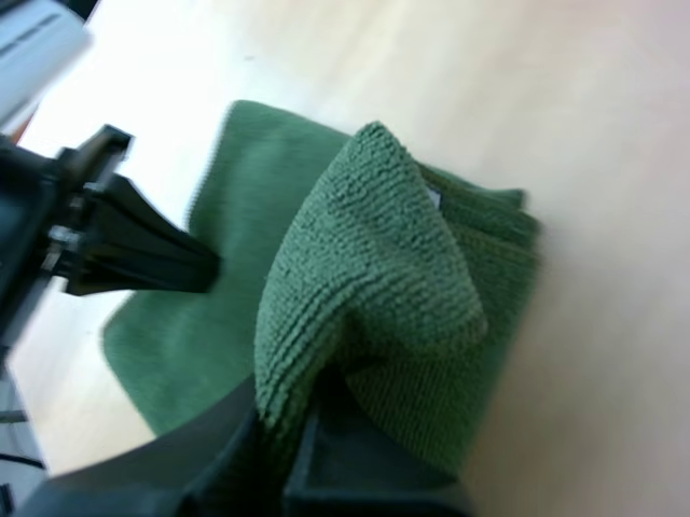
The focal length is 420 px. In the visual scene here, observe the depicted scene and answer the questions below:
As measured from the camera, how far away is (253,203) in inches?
9.16

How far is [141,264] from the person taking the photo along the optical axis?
21.8 centimetres

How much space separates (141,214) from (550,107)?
20.7cm

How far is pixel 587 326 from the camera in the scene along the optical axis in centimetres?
15.4

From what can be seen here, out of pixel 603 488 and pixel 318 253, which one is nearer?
pixel 318 253

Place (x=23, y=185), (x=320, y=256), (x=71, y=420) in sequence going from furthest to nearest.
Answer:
(x=71, y=420), (x=23, y=185), (x=320, y=256)

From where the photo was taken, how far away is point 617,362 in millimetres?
147

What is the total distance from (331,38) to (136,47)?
0.845 ft

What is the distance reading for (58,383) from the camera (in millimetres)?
330

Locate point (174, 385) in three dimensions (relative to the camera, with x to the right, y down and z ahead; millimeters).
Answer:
(-99, 69, 235)

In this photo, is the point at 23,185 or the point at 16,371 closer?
the point at 23,185

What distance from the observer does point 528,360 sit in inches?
6.34

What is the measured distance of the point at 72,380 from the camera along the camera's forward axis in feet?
1.049

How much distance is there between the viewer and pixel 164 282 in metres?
0.230

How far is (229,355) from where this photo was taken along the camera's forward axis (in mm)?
220

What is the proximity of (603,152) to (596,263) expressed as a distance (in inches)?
1.82

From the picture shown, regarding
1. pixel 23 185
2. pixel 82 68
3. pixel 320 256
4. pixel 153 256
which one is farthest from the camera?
pixel 82 68

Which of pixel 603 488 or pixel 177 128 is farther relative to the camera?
pixel 177 128

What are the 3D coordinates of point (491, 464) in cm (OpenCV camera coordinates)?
(5.4, 7.8, 15.9)

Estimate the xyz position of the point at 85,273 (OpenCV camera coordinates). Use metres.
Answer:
(-0.128, 0.005, 0.200)

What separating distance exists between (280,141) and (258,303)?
0.298 feet

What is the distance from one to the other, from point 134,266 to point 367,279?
0.167 m

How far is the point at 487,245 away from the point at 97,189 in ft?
0.597
